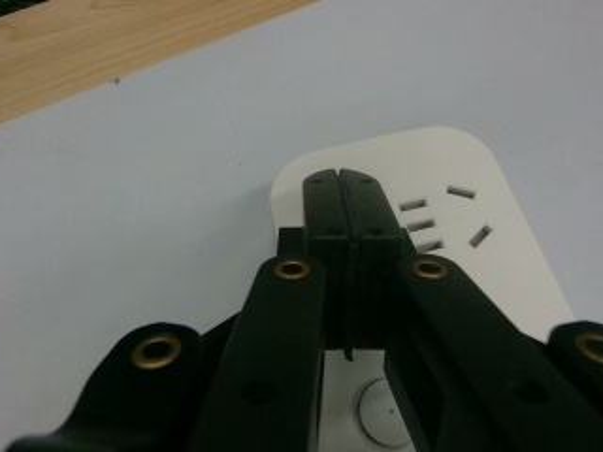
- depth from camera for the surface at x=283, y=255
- About 8.0 cm
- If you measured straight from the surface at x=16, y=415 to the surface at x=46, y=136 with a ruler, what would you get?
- About 10.7 cm
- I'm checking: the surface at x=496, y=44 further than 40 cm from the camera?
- No
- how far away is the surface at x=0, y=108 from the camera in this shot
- About 20.5 cm
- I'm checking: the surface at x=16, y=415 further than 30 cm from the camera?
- No
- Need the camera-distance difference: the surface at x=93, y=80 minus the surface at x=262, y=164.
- About 4.8 cm
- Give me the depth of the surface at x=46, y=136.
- About 17.2 cm
